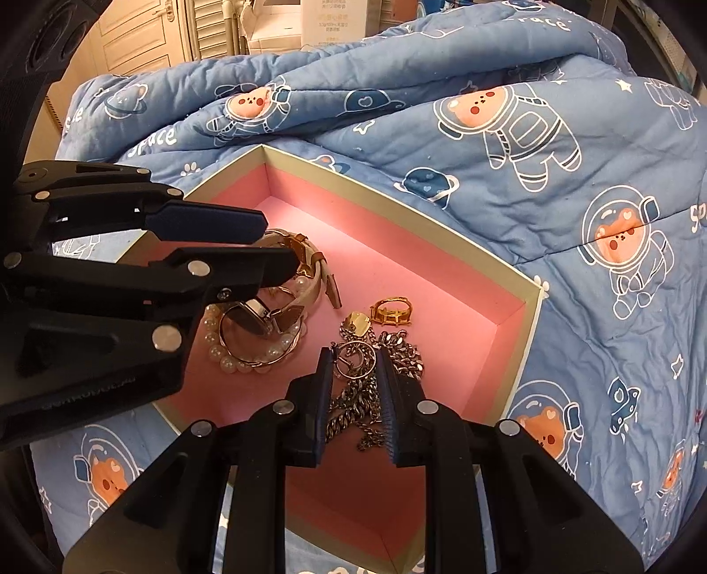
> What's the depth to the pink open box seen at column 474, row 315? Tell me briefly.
15.9 cm.
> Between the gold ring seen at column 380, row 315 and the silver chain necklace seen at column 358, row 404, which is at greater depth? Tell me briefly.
It would be the gold ring.
